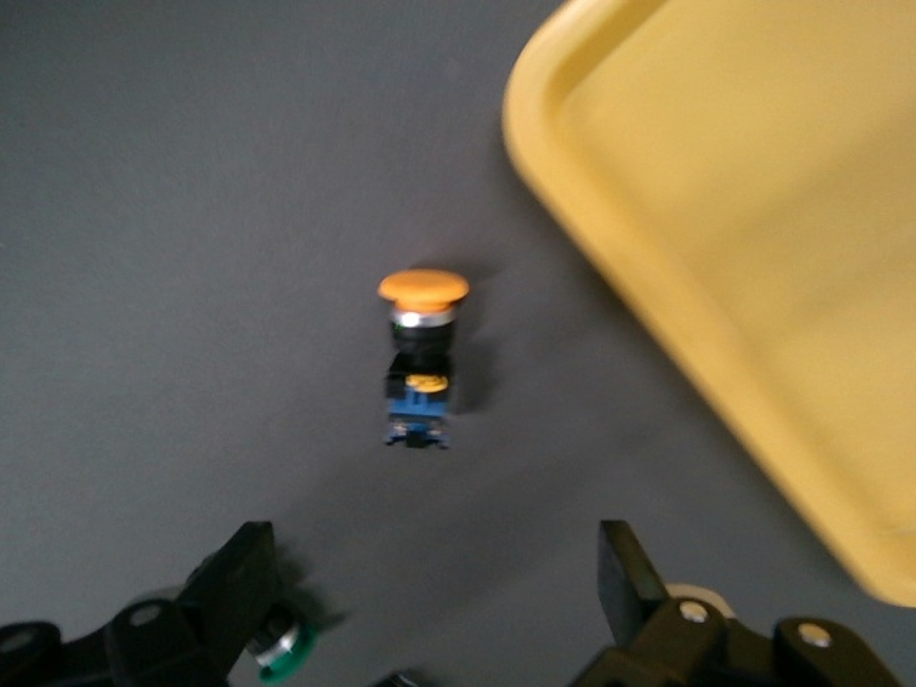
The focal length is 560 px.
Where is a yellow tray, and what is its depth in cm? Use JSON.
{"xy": [720, 146], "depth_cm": 23.8}
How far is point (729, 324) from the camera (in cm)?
26.3
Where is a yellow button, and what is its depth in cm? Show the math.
Pixel: (415, 289)
Endpoints: (378, 291), (468, 291)
Size in pixels = 468 - 378 = 90 px
Real size ≈ 4.0 cm
Depth = focal length × real size / size in pixels = 560 × 4.0 / 90 = 24.9 cm
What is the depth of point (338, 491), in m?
0.307
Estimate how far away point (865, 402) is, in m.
0.273
